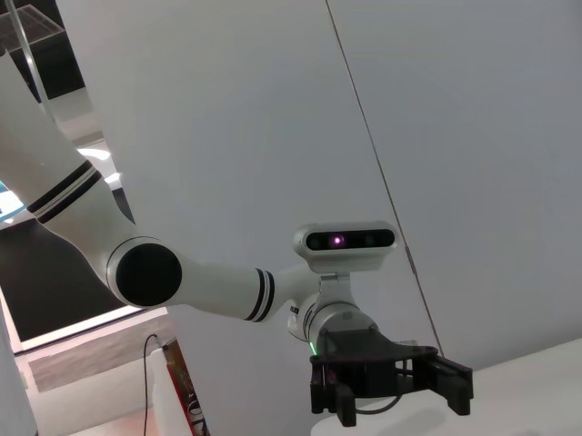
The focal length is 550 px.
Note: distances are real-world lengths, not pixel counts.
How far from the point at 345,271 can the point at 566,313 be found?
1.558 ft

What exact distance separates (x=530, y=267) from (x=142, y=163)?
2.007 ft

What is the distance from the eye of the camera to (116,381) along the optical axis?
3.904 meters

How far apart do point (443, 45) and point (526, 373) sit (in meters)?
0.476

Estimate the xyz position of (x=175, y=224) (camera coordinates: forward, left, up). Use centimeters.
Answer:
(85.8, 18.8, -0.9)

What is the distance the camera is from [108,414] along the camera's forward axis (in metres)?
3.654

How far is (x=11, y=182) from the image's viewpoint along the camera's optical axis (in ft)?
1.575

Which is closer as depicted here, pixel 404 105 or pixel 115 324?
pixel 404 105

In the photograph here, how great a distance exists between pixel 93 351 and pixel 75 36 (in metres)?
4.133

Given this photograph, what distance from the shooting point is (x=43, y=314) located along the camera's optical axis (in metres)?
4.901

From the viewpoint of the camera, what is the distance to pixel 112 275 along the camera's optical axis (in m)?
0.489

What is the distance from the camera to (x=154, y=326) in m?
4.618

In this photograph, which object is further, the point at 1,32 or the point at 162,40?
the point at 1,32

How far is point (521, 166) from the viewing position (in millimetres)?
828

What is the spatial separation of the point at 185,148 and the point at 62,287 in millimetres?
4492

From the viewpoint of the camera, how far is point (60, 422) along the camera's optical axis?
370.1 centimetres

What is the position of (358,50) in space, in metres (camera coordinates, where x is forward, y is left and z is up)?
(0.831, -0.093, 0.254)

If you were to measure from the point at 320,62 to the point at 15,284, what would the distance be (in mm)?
4844

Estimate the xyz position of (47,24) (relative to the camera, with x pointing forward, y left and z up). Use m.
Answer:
(4.218, 1.891, 1.477)

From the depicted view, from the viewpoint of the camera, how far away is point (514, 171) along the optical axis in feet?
2.720

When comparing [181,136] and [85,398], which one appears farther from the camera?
[85,398]
